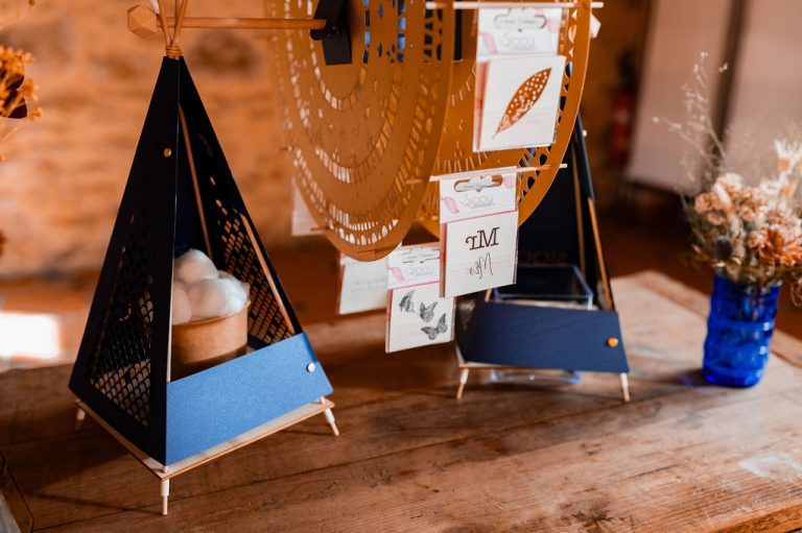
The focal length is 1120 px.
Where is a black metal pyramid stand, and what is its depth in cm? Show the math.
Location: (142, 305)
Edges: (164, 511), (167, 57)
Size in the image = sqrt((167 - 164)^2 + (511 - 57)^2) = 454 px
Real size ≈ 36.4 cm
Depth = focal length * real size / size in the image = 1120 * 36.4 / 454 = 89.8 cm
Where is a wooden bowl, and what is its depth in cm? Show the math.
Location: (208, 342)
Edges: (170, 362), (246, 322)
Size in the image = sqrt((246 - 170)^2 + (362 - 322)^2) = 86 px
Real size ≈ 6.9 cm
Depth = focal length * real size / size in the image = 1120 * 6.9 / 86 = 89.9 cm
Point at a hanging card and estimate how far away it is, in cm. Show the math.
Location: (511, 44)
Edges: (473, 148), (535, 8)
Size in the image = sqrt((535 - 473)^2 + (148 - 8)^2) = 153 px
Real size ≈ 10.9 cm
Depth = focal length * real size / size in the image = 1120 * 10.9 / 153 = 79.8 cm
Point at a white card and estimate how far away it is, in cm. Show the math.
Location: (520, 102)
Edges: (496, 149), (544, 56)
Size in the image = sqrt((544 - 496)^2 + (149 - 56)^2) = 105 px
Real size ≈ 7.6 cm
Depth = focal length * real size / size in the image = 1120 * 7.6 / 105 = 81.1 cm
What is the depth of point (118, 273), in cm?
90.3
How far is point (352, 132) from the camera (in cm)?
93.4
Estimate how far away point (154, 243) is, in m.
0.868
